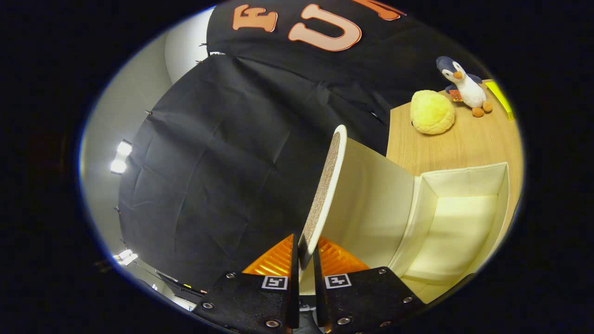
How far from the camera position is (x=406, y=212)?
20.1cm

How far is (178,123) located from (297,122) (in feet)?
2.469

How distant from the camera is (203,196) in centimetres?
70.5

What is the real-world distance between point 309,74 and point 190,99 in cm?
77.6

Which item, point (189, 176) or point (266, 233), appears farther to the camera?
point (266, 233)

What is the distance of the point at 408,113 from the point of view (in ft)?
1.604

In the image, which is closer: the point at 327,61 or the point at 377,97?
the point at 327,61

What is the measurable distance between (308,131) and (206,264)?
1197 millimetres

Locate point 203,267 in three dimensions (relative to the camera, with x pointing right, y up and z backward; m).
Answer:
(-0.654, -0.724, -0.658)

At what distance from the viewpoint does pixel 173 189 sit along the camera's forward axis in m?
0.637

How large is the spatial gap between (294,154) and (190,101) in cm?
80.5

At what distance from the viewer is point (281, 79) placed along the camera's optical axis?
77.0cm

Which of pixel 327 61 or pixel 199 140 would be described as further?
pixel 199 140

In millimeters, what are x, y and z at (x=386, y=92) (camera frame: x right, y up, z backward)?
(499, 545, -671)

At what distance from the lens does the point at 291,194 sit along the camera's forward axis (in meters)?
0.867

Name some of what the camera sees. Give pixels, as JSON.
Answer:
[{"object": "wooden worktop", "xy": [464, 144]}, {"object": "penguin toy", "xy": [465, 86]}, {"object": "storage box lid", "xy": [327, 195]}, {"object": "yellow plush ball", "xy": [431, 112]}]

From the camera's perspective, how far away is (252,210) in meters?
0.791

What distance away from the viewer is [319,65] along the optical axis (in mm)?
654
